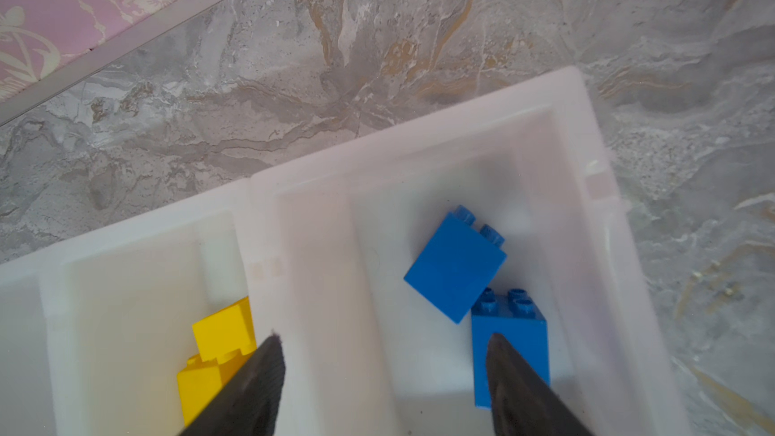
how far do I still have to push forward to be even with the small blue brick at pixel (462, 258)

roughly 4.7 cm

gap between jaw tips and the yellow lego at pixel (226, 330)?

roughly 10.1 cm

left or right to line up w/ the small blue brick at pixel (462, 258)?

right

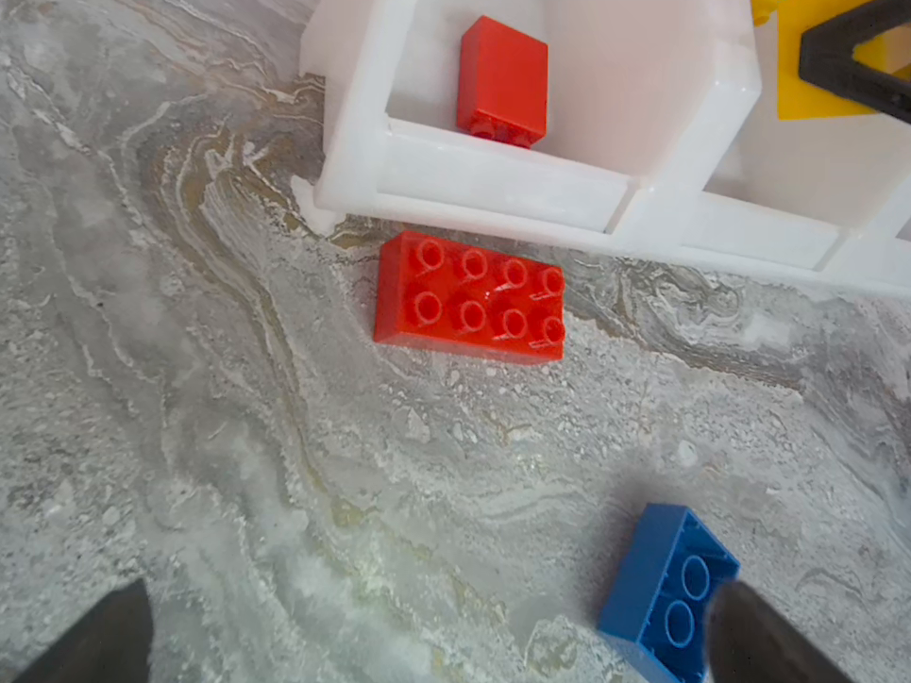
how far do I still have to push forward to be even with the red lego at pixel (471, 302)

roughly 11.3 cm

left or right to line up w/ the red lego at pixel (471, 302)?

right

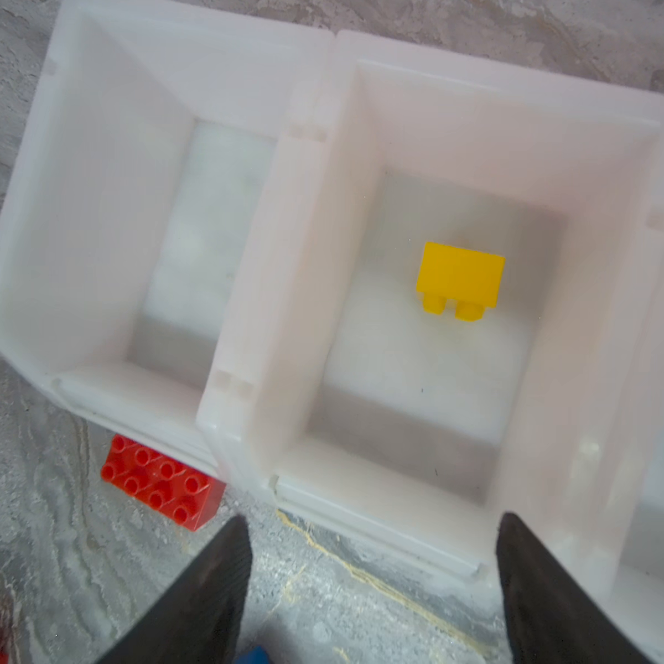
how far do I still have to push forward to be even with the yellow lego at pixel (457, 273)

roughly 7.9 cm

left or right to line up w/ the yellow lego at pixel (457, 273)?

right

